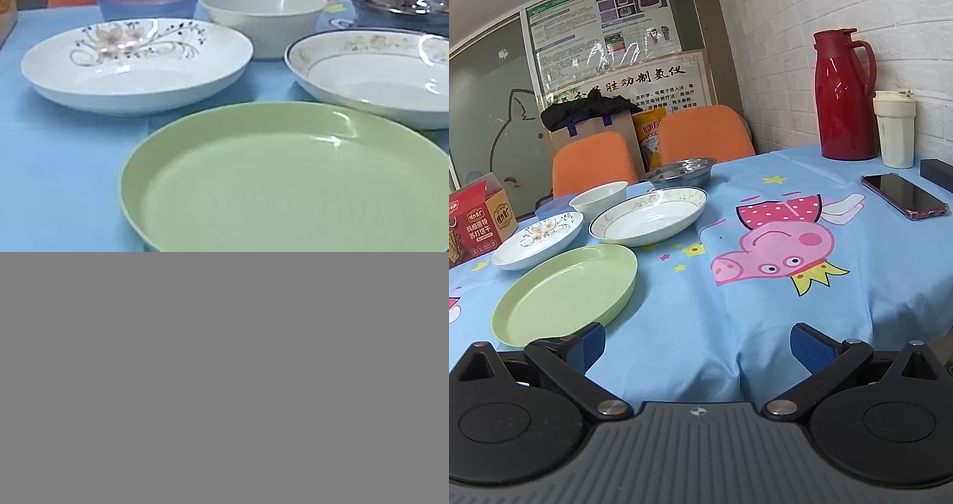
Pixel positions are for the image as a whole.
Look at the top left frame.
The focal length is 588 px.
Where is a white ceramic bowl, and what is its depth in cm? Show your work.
Location: (264, 18)
Endpoints: (213, 22), (318, 22)
Apparent size = 318 − 213 = 105 px
Actual size ≈ 8.9 cm
Depth = focal length × actual size ÷ apparent size = 588 × 8.9 ÷ 105 = 49.8 cm
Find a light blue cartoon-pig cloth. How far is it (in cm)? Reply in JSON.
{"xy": [63, 198], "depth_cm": 30.9}
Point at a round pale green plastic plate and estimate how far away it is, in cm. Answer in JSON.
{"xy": [295, 202], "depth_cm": 30.4}
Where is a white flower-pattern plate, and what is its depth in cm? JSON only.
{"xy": [138, 65], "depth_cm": 48.5}
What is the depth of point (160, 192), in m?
0.313
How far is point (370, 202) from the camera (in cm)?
30.1
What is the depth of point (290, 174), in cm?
32.8
